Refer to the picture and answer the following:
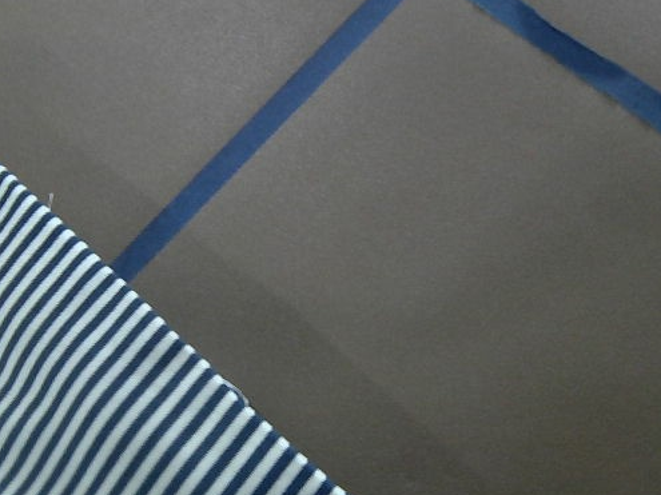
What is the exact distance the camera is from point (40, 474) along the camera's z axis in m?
0.17

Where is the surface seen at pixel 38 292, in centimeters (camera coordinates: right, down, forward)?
(-8.8, 1.4, 18.3)

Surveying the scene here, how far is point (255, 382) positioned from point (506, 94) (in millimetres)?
120

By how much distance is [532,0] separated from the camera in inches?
8.01

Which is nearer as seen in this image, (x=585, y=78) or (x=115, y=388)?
(x=115, y=388)

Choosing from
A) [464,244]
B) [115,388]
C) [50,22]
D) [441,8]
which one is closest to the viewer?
[115,388]

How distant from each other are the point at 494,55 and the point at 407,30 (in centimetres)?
3.0

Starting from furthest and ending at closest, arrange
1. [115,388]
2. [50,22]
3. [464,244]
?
[50,22]
[464,244]
[115,388]

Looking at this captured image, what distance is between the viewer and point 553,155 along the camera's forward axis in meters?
0.19

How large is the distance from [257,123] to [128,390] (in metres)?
0.10

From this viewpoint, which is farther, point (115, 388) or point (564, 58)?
point (564, 58)

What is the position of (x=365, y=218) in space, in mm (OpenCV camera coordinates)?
(11, -9, 196)

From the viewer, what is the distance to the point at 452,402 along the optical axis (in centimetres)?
17.8

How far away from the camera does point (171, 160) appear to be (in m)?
0.21

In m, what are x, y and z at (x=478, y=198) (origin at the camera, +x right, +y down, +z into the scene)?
(0.045, -0.015, 0.191)

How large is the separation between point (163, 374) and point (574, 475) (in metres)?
0.12

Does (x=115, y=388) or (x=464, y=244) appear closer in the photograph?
(x=115, y=388)

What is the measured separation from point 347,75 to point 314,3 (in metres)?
0.03

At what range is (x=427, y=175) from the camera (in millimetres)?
196

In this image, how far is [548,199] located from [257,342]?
9.9 centimetres

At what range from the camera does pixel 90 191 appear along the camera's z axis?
0.22 meters

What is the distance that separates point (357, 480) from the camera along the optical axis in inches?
7.00

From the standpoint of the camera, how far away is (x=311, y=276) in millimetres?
195
